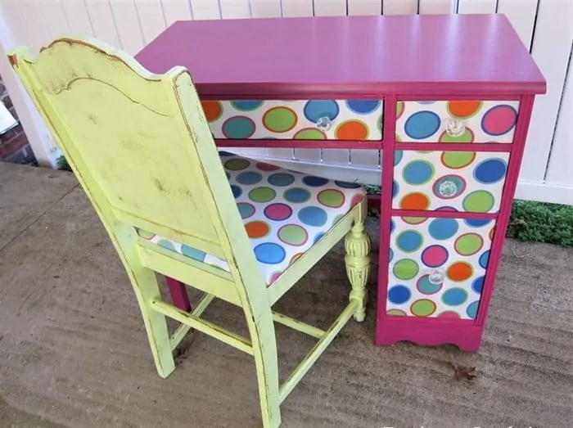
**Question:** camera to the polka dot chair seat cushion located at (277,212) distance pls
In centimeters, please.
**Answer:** 207.7 cm

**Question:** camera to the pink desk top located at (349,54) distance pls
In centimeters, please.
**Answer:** 205.2 cm

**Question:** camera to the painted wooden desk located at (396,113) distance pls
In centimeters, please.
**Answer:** 192.7 cm

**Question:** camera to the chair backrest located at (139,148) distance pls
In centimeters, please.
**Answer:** 174.2 cm

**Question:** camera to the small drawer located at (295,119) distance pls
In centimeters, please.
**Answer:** 199.1 cm

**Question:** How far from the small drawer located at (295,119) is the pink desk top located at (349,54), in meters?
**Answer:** 0.214 m

